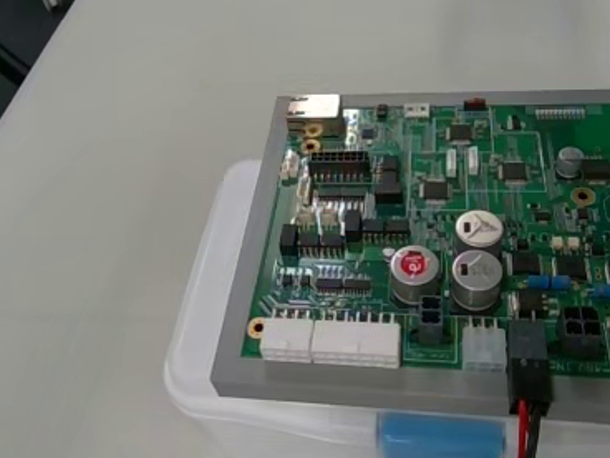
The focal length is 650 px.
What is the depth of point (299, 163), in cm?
30.8
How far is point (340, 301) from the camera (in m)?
0.258
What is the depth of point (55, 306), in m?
0.483
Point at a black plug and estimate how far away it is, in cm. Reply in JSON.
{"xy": [527, 359], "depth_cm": 21.6}
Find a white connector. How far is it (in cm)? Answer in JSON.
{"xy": [377, 344], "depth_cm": 23.2}
